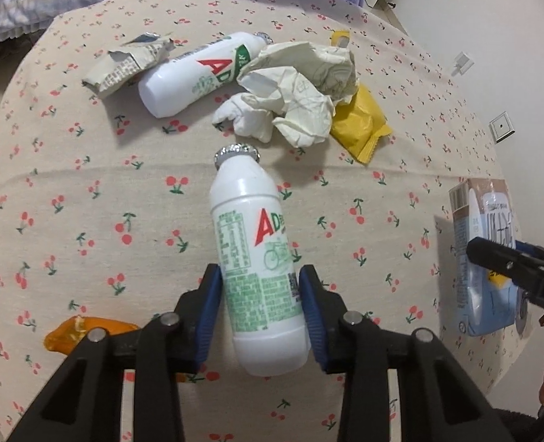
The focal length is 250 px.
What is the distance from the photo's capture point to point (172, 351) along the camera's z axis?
0.218ft

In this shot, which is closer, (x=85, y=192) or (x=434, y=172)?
(x=85, y=192)

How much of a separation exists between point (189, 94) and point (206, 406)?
188 mm

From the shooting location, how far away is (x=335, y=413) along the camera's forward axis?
0.121 metres

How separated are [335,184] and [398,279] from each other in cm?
8.4

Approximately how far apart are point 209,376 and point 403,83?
371mm

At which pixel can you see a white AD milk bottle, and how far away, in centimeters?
(258,255), 10.4 centimeters

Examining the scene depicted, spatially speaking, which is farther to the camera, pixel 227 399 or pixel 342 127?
pixel 342 127

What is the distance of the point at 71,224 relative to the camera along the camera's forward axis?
114 millimetres

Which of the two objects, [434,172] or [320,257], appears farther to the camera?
[434,172]

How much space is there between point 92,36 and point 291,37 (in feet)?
0.745

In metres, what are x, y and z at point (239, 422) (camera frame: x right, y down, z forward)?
(-0.016, 0.116, 0.107)

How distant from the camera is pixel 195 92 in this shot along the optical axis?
0.141 metres

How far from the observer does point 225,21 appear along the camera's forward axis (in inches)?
8.08

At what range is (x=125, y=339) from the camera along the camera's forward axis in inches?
2.70

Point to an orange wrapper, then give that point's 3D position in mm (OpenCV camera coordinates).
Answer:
(69,334), at (-100, 58, 83)

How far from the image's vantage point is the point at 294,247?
0.487 ft

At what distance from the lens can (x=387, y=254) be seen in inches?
6.52

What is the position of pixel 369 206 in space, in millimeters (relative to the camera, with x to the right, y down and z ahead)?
(72, -10, 173)

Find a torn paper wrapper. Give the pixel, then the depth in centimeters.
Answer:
(125,66), 11.5 centimeters

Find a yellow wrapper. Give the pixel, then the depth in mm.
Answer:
(359, 118), 178 mm
